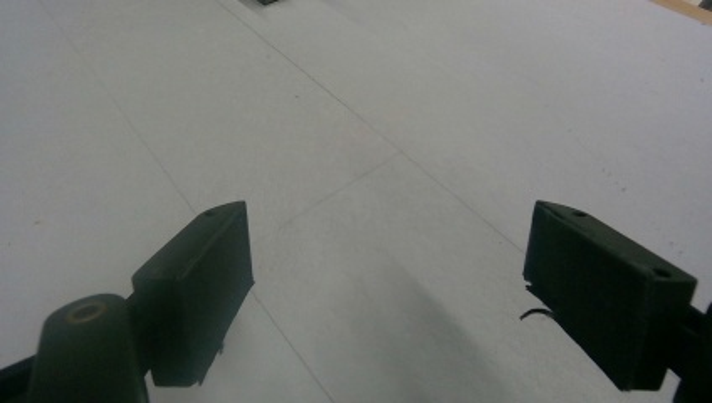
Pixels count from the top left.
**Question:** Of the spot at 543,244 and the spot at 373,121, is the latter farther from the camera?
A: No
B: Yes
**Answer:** B

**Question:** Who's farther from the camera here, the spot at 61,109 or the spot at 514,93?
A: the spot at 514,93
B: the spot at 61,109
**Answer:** A

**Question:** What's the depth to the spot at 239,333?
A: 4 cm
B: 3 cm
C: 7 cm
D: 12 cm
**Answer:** D

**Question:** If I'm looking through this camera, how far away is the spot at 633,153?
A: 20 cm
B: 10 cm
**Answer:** A

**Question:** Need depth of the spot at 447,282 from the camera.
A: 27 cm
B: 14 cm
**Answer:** B

